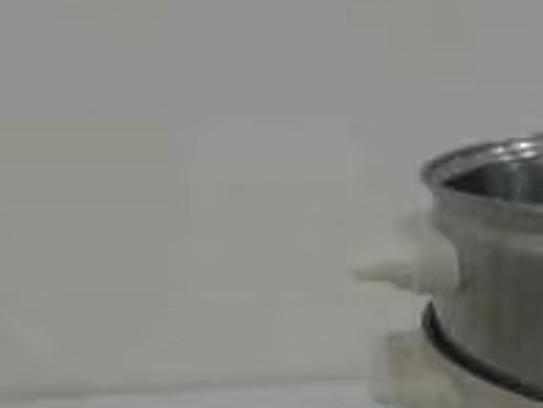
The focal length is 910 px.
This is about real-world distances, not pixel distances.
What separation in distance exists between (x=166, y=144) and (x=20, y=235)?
150 mm

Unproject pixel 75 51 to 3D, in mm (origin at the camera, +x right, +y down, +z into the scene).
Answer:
(-161, -124, 739)

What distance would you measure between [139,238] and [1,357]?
168 mm

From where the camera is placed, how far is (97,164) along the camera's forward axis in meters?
0.754

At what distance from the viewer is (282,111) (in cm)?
74.5

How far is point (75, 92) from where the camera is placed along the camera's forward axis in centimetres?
74.4

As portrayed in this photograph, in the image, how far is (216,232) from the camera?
763 mm

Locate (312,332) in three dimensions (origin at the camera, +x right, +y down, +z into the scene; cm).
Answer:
(3.3, 11.0, 77.7)

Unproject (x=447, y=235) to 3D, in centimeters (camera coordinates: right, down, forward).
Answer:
(7.5, 1.4, 40.4)

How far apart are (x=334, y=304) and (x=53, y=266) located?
0.243 meters

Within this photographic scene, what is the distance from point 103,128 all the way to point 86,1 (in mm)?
102

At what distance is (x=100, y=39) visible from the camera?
73.7 centimetres

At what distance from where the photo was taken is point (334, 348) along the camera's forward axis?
77.9cm

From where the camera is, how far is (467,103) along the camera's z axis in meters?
0.740

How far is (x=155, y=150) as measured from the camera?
0.752 metres

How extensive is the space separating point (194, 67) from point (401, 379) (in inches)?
15.10

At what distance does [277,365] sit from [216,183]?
0.166 m

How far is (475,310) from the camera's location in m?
0.386
